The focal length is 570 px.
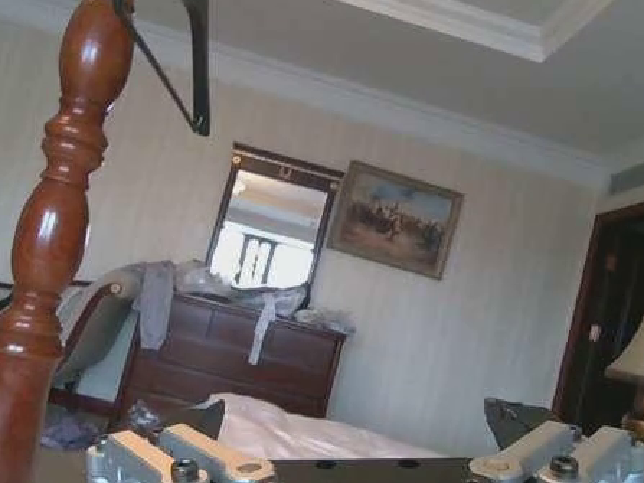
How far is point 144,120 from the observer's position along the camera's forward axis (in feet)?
12.284

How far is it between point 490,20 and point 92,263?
2.717 meters

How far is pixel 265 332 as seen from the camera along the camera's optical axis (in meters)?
3.195

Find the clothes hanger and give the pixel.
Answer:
(172, 35)

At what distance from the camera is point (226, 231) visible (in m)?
3.676

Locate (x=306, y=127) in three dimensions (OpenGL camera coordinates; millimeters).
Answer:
(-105, 753, -3844)

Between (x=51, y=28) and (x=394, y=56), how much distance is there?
2.225 metres

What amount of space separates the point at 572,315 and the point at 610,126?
1.261 meters

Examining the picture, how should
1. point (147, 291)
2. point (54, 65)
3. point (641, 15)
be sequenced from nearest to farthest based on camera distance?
point (641, 15) → point (147, 291) → point (54, 65)

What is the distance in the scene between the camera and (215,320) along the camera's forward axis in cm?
317.7

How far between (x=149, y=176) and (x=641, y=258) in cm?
328.3

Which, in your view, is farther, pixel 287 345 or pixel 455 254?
pixel 455 254

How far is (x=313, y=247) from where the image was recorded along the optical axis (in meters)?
3.729

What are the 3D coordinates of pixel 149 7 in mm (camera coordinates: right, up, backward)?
(-1042, 1404, -3515)

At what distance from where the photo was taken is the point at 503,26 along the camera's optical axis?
297.3 cm

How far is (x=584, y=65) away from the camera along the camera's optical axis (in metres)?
2.937

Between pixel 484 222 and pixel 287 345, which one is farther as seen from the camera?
pixel 484 222

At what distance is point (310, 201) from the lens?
147.90 inches
